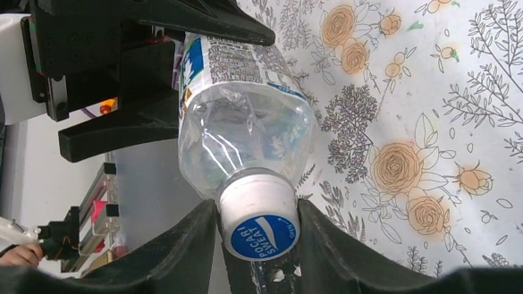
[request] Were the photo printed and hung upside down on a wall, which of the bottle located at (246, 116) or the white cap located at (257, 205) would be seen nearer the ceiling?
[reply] The white cap.
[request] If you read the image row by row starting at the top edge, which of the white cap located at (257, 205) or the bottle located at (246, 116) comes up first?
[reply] The bottle.
